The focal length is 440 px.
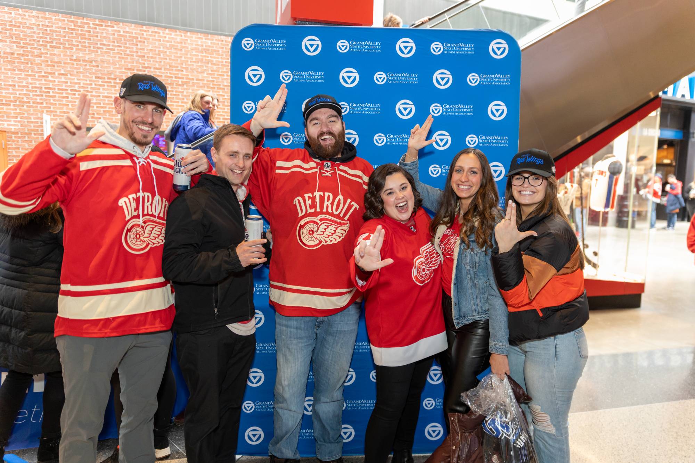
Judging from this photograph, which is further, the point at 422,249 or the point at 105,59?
the point at 105,59

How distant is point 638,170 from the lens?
642 cm

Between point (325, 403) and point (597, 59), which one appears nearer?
point (325, 403)

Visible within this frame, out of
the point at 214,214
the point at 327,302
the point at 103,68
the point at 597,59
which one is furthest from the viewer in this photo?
the point at 103,68

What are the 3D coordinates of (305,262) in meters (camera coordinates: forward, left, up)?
(2.33, 0.22, -0.16)

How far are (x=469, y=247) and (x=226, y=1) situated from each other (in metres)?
10.00

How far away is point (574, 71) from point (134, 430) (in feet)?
17.7

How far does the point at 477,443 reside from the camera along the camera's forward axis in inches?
82.0

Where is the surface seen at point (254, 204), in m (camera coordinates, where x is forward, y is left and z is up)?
(2.53, 0.53, 0.16)

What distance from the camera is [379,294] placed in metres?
2.18

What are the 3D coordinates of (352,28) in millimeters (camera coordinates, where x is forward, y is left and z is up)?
(2711, -29, 1243)

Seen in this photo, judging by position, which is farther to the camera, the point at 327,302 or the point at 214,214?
the point at 327,302

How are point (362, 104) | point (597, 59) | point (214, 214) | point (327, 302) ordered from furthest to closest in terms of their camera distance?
point (597, 59) → point (362, 104) → point (327, 302) → point (214, 214)

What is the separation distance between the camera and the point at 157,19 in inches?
372

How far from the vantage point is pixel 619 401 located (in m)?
3.58

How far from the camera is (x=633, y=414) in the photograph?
3.36m

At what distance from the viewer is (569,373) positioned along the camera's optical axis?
2.00 metres

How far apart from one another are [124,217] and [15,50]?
30.5ft

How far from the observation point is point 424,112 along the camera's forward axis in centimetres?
277

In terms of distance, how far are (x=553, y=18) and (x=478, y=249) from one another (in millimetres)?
4177

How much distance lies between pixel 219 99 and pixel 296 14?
26.2 feet

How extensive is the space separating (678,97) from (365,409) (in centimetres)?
1842

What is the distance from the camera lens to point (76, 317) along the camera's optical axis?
6.01 ft
